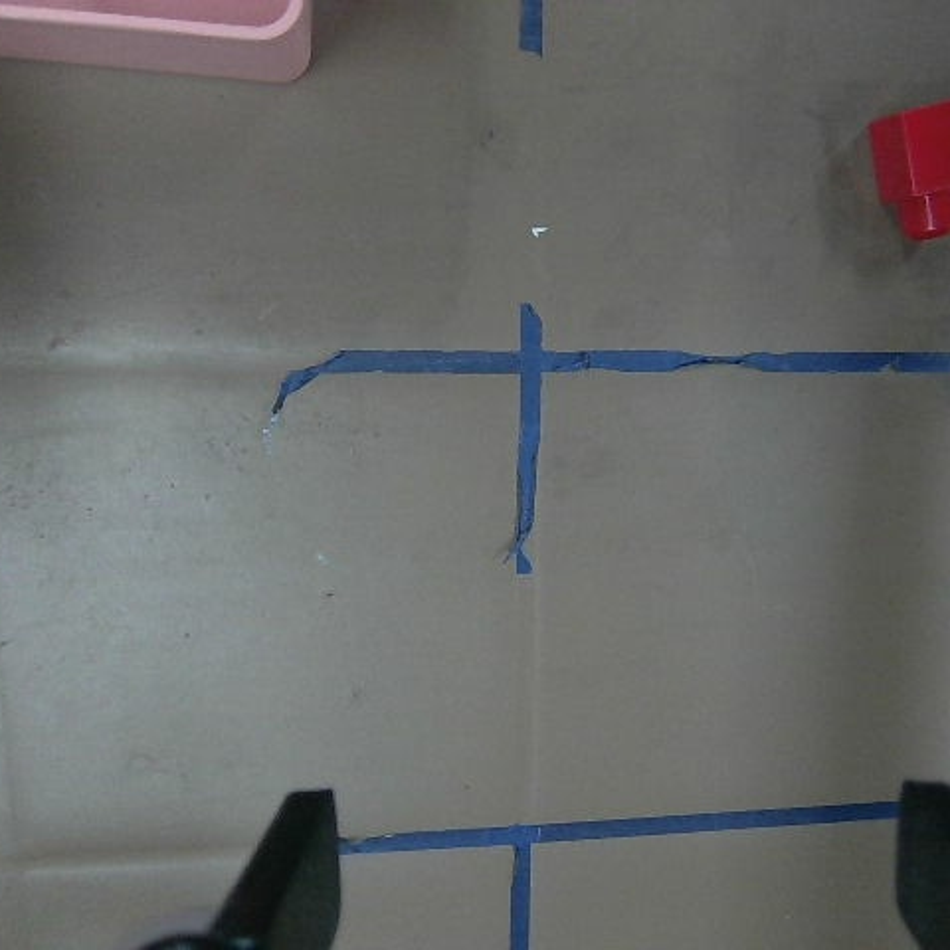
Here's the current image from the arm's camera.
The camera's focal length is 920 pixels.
- Distance the end effector must still advance to come level with the red block?
a. 2250 millimetres
b. 1097 millimetres
c. 261 millimetres
d. 535 millimetres
- c
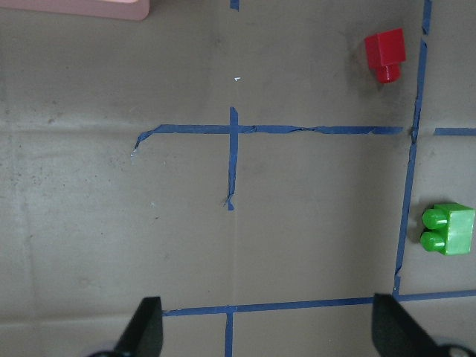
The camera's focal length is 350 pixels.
- Distance the end effector must still advance to come level with the red block?
a. 54 millimetres
b. 25 millimetres
c. 116 millimetres
d. 250 millimetres
- d
